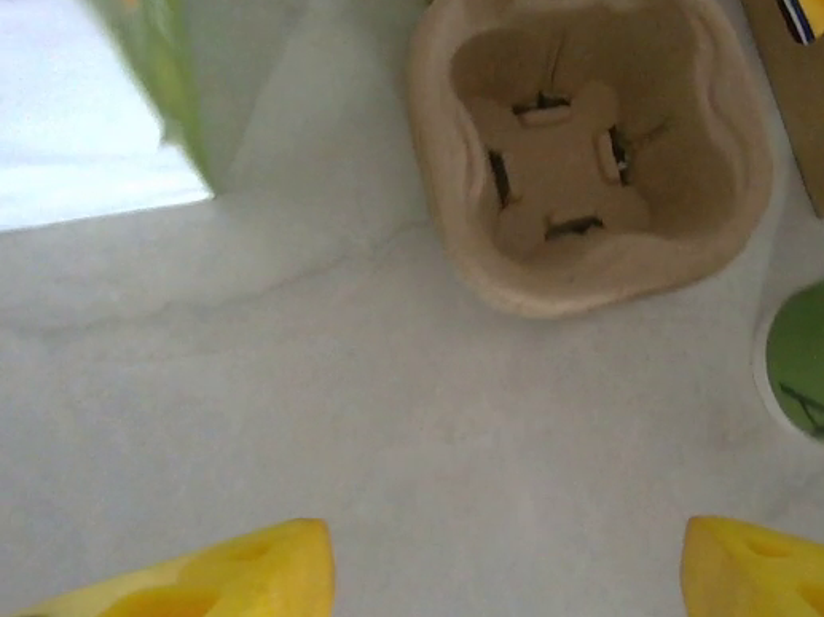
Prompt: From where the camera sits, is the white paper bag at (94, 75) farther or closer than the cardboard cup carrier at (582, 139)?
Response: Closer.

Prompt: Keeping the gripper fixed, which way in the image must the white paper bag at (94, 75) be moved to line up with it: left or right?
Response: Right.

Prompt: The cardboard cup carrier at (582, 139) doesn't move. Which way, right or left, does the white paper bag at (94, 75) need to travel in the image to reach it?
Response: Right.

